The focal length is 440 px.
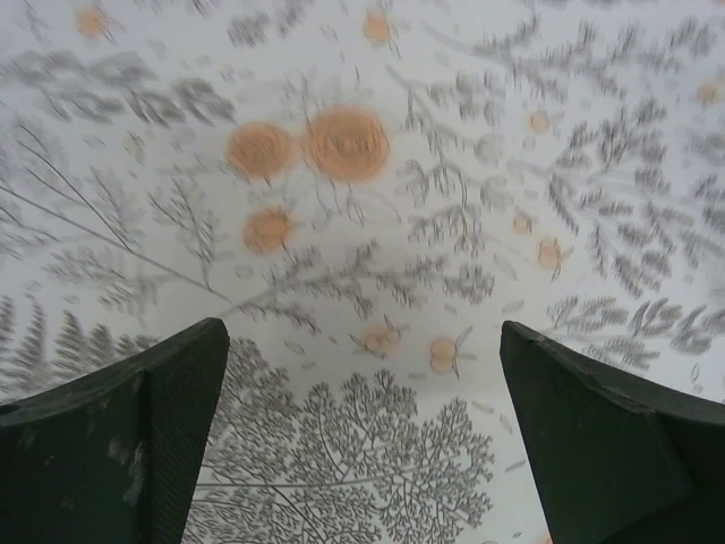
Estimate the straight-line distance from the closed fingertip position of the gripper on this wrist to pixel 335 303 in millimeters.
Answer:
45

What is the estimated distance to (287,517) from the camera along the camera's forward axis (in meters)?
0.173

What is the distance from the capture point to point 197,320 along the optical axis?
187mm

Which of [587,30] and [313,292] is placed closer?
[313,292]

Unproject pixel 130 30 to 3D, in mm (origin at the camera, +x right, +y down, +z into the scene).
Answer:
(-111, -118, 214)

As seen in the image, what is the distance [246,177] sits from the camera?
20.2 cm

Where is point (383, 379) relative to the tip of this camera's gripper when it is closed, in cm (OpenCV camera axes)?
(0.9, 2.6, 3.8)

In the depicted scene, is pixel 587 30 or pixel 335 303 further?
pixel 587 30

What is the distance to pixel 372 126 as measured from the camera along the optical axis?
213 millimetres

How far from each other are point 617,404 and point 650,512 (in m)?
0.017

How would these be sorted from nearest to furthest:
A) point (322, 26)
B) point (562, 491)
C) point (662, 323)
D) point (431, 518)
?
point (562, 491) < point (431, 518) < point (662, 323) < point (322, 26)

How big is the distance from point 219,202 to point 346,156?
0.062 metres

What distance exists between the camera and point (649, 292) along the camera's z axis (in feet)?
0.673

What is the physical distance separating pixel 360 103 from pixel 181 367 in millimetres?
153

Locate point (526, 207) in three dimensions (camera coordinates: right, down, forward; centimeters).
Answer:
(8.0, -3.1, 21.0)

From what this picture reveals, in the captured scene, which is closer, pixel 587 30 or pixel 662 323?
pixel 662 323

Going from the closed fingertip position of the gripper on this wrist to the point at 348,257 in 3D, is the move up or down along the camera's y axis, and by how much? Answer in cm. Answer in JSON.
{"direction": "up", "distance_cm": 2.5}

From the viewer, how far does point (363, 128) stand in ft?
0.695

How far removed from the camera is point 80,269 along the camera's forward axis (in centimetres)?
18.8

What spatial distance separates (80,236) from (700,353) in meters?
0.282

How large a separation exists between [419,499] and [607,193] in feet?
0.546

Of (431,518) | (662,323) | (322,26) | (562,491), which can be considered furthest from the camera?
(322,26)

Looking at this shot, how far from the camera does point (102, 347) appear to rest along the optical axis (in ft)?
0.595

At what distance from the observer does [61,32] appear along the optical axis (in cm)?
21.1

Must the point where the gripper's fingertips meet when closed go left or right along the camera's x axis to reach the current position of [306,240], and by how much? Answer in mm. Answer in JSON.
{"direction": "left", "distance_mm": 24}

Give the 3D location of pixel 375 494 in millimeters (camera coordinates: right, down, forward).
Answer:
(7, 89, 177)

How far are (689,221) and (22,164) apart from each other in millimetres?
313
